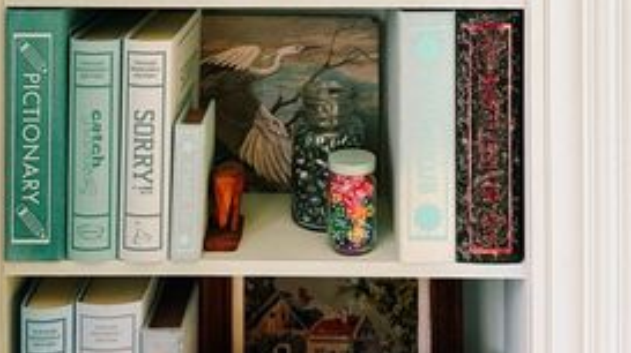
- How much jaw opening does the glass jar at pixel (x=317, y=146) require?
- Roughly 0.09 meters.
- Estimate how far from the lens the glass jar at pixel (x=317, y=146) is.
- Roughly 2.67 meters.
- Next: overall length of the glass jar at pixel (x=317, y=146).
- Roughly 0.19 meters.
